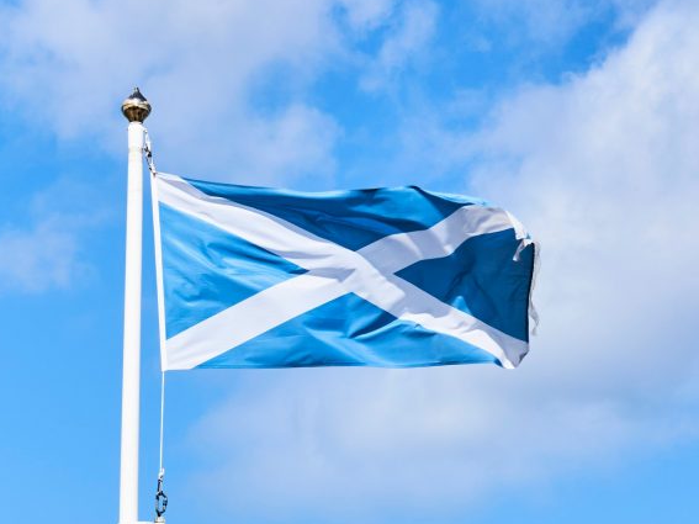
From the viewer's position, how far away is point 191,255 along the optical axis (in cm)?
2076

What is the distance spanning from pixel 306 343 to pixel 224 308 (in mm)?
1263

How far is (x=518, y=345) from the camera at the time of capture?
75.9 ft

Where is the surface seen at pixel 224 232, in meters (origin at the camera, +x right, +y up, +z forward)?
(-1.66, 0.40, 21.20)

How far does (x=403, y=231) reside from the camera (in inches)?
897

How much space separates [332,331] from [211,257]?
197cm

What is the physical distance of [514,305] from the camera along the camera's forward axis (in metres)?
23.2

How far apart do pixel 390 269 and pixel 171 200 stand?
345 centimetres

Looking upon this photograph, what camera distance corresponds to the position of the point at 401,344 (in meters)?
22.1

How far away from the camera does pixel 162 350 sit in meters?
19.7

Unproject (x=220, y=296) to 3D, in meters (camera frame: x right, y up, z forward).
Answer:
(-1.69, -0.45, 20.76)

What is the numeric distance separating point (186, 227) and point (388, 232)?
10.6 ft

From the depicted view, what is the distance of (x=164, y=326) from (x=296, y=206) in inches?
116

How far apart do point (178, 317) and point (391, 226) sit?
3.95 m

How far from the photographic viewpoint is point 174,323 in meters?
20.1

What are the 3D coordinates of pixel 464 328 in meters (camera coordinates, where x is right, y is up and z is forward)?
(1.63, -0.95, 22.66)

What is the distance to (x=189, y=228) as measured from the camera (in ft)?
68.6

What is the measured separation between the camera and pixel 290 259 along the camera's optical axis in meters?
21.7
